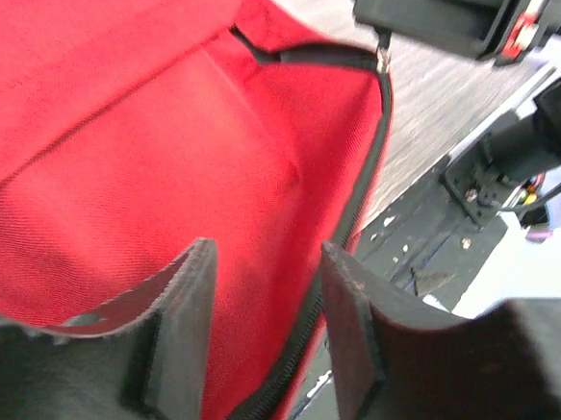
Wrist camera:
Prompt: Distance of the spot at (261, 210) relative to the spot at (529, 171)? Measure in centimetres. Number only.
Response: 31.2

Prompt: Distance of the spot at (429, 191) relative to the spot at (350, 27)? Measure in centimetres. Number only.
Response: 19.7

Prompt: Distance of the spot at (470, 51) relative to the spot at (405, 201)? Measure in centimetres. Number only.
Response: 16.9

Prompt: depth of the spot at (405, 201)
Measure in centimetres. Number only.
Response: 35.5

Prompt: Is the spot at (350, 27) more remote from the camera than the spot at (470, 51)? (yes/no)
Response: Yes

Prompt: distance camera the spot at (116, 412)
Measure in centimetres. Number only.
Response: 6.1

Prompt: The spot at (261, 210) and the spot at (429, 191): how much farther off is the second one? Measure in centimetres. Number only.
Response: 13.2

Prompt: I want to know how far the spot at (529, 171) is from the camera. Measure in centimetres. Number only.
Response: 39.1

